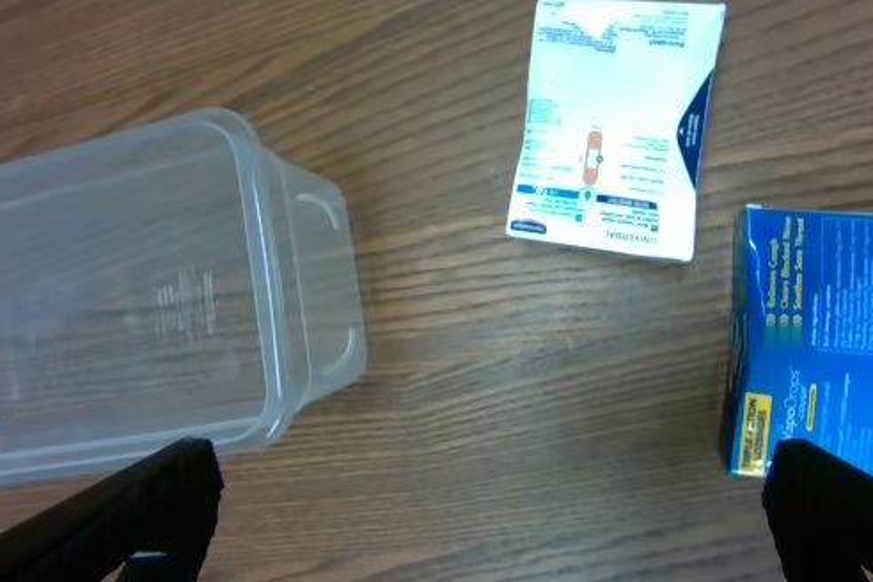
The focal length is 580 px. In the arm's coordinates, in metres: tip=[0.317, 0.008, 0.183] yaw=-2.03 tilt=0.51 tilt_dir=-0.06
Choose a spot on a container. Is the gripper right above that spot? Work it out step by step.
Container: pixel (141, 288)
Spot straight below the gripper: (570, 347)
Error right in the picture ≈ -0.258 m
Error up in the picture ≈ 0.026 m
Picture right, in the arm's axes = (cos(yaw), sin(yaw)) = (cos(-2.03), sin(-2.03)) = (-0.443, -0.896)
Picture up, in the arm's axes = (-sin(yaw), cos(yaw)) = (0.896, -0.443)
Move = error right × picture right + error up × picture up = -0.258 × (-0.443, -0.896) + 0.026 × (0.896, -0.443) = (0.138, 0.220) m
Target = tip + move = (0.317, 0.008) + (0.138, 0.220) = (0.455, 0.228) m
Distance to move = √(0.138² + 0.220²) = 0.260 m
Lined up (within 0.02 m)? 0.260 ≥ 0.02, so no
